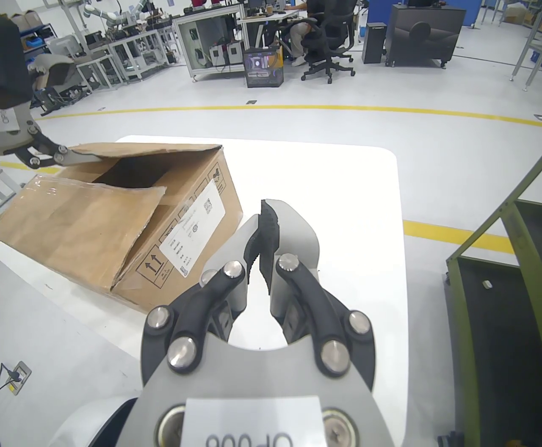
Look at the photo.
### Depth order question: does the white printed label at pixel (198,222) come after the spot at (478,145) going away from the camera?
No

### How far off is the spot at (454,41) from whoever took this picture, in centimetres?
Depth: 208.9 centimetres.

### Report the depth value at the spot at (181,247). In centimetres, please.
26.6 centimetres or so.

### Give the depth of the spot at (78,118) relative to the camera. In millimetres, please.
Estimated at 3119 millimetres.

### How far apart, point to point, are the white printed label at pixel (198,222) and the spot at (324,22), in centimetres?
~287.4 centimetres

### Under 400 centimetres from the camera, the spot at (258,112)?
Yes

